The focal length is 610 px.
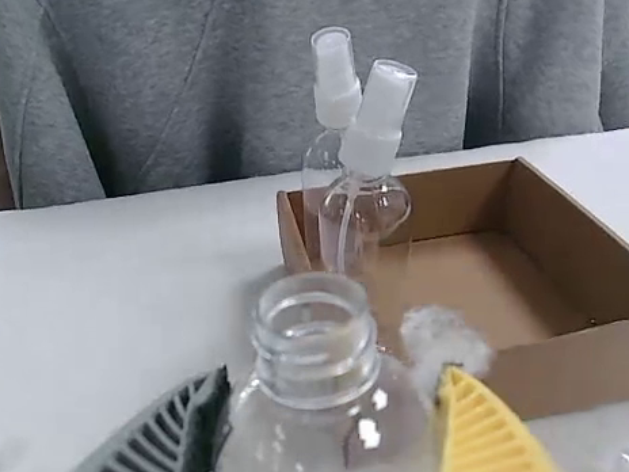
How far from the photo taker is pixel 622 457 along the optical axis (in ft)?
0.826

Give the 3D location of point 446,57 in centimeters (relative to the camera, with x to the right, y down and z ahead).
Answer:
(9.8, -13.2, 46.5)

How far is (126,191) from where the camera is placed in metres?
0.521

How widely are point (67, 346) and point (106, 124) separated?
8.80 inches

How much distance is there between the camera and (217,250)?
399mm

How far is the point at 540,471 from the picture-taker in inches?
3.69

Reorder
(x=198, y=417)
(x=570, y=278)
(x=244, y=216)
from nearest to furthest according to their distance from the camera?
(x=198, y=417)
(x=570, y=278)
(x=244, y=216)

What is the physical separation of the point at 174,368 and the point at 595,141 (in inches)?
15.04

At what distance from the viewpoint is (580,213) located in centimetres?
32.1

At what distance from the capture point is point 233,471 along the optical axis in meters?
0.112

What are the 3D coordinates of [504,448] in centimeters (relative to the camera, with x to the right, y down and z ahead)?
(3.1, 3.5, 10.0)

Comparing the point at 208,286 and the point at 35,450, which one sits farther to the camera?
the point at 208,286

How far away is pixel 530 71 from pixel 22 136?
402 millimetres

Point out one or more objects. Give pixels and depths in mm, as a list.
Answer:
- white table (63,328): 337 mm
- shallow brown cardboard box (590,274): 319 mm

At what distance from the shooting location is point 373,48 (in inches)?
17.81

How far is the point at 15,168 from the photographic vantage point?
0.477 m

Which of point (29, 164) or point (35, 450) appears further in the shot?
point (29, 164)

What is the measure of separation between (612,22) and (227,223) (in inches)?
13.61
